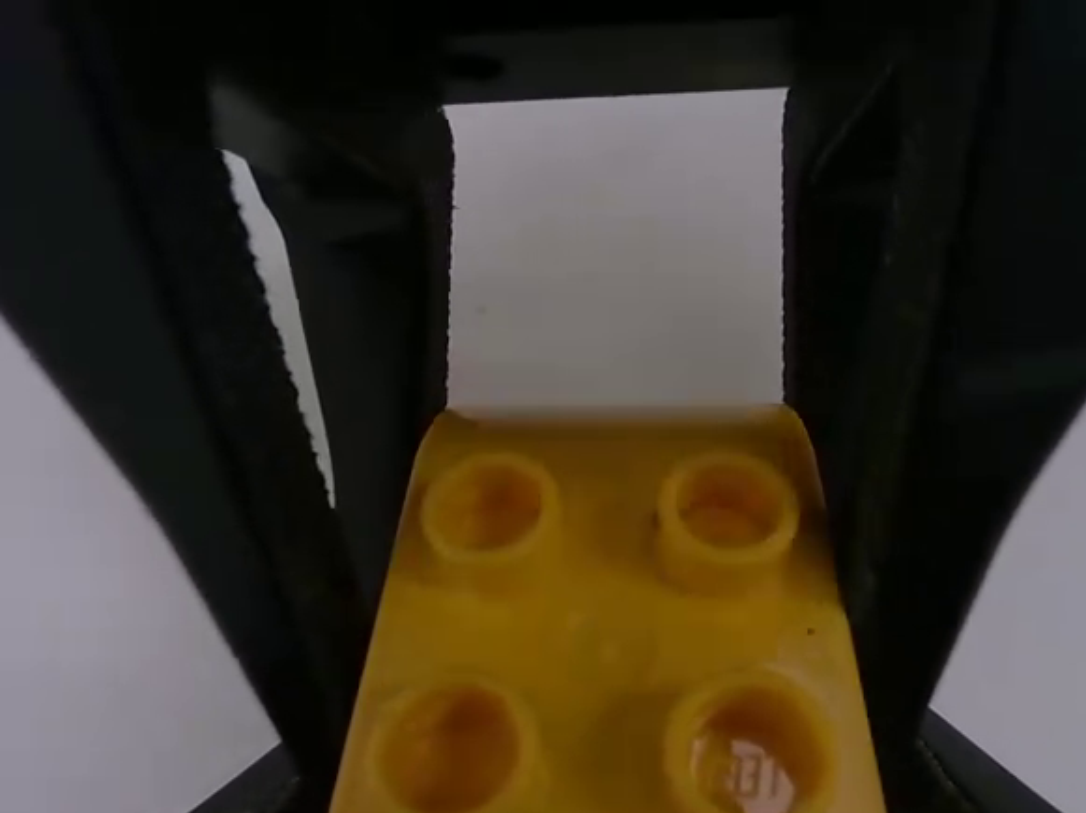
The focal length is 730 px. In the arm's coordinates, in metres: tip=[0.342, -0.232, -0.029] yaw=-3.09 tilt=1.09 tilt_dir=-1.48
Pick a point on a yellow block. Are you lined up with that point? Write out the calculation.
Yellow block: at (602, 627)
Going straight down, the gripper lands at: (617, 720)
Offset right in the picture: about 0.002 m
Offset up in the picture: about -0.005 m (as if seen from straight overhead; perspective puts the point's pixel above the landing spot)
Picture right, in the arm's axes = (cos(yaw), sin(yaw)) = (cos(-3.09), sin(-3.09)) = (-0.999, -0.052)
Picture up, in the arm's axes = (-sin(yaw), cos(yaw)) = (0.052, -0.999)
Move = offset right * picture right + offset up * picture up = 0.002 * (-0.999, -0.052) + (-0.005) * (0.052, -0.999) = (-0.002, 0.005) m
Goal = tip + move = (0.342, -0.232) + (-0.002, 0.005) = (0.340, -0.227) m
Distance to move = sqrt((-0.002)^2 + 0.005^2) = 0.005 m
Lined up (within 0.02 m)? 0.005 < 0.02, so yes
